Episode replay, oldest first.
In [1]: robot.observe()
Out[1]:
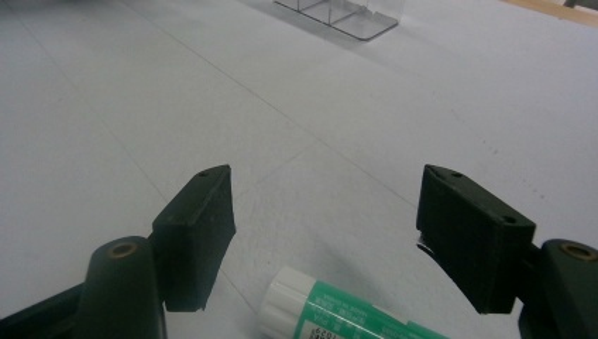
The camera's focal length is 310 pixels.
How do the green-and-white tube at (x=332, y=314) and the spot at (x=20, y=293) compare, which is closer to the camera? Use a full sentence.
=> Weighing the green-and-white tube at (x=332, y=314) against the spot at (x=20, y=293) for camera distance, the nearer is the green-and-white tube at (x=332, y=314).
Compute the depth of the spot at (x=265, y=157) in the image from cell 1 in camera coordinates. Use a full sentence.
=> The depth of the spot at (x=265, y=157) in the image from cell 1 is 7.3 inches.
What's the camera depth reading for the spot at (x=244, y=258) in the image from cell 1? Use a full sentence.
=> The spot at (x=244, y=258) in the image from cell 1 lies at roughly 5.7 inches from the camera.
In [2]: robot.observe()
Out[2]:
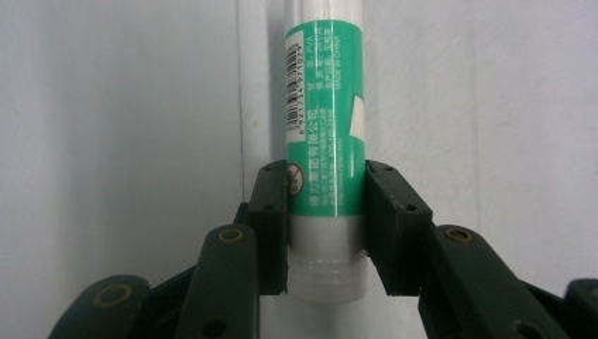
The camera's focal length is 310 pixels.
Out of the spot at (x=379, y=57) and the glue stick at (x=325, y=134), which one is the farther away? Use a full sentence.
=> Of the spot at (x=379, y=57) and the glue stick at (x=325, y=134), the one farther from the camera is the spot at (x=379, y=57).
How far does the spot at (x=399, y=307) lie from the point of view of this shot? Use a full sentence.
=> The distance between the camera and the spot at (x=399, y=307) comes out to 5.3 inches.
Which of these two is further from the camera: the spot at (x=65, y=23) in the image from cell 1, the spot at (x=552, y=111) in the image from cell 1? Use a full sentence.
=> Between the spot at (x=552, y=111) in the image from cell 1 and the spot at (x=65, y=23) in the image from cell 1, the one that lies farther from the camera is the spot at (x=65, y=23) in the image from cell 1.
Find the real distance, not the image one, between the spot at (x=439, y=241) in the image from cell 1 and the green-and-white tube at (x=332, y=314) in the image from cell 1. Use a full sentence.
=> The spot at (x=439, y=241) in the image from cell 1 and the green-and-white tube at (x=332, y=314) in the image from cell 1 are 1.7 inches apart.
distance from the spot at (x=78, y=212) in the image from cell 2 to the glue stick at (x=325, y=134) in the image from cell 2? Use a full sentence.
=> The actual distance between the spot at (x=78, y=212) in the image from cell 2 and the glue stick at (x=325, y=134) in the image from cell 2 is close to 4.2 inches.
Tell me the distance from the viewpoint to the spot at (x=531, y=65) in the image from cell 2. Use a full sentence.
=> Looking through the camera, the spot at (x=531, y=65) in the image from cell 2 is about 5.2 inches away.
